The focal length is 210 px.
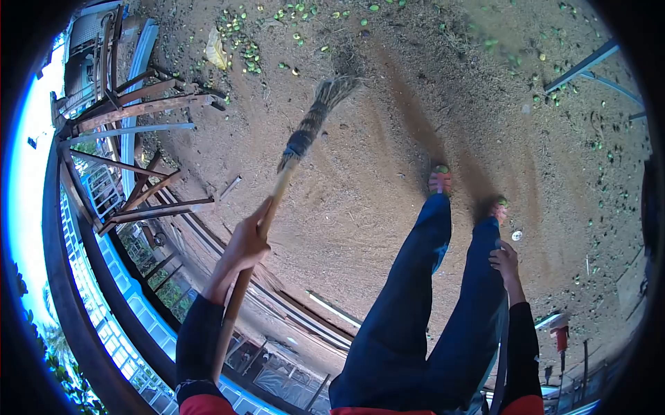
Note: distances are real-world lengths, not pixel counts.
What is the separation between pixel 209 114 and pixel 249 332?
18.354 feet

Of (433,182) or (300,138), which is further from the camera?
(433,182)

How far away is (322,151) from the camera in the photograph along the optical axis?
102.6cm

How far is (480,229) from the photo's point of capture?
0.773 m

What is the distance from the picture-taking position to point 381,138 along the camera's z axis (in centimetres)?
86.8

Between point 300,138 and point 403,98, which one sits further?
point 403,98

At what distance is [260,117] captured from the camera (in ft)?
3.546

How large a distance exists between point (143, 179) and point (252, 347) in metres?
7.033

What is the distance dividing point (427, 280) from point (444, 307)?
94.4 cm

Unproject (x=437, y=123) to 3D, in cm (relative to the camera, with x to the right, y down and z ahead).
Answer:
(40.7, -33.9, 72.2)

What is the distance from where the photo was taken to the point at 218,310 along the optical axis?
31.5 cm

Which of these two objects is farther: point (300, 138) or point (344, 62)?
point (344, 62)

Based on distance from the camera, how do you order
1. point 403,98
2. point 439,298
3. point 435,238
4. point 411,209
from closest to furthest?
point 435,238
point 403,98
point 411,209
point 439,298

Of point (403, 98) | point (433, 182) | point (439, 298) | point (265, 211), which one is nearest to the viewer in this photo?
point (265, 211)

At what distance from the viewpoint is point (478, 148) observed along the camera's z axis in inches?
27.03

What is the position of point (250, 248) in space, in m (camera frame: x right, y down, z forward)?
(-0.148, 0.069, 0.351)

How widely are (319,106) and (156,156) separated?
2.630 m

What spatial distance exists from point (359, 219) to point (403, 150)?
459 millimetres

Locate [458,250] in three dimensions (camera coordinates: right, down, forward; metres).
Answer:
(0.648, 0.216, 0.970)

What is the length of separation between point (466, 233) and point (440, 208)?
1.036ft

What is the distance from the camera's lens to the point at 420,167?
33.68 inches

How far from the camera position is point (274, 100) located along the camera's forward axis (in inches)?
38.53

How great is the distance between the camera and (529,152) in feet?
1.884
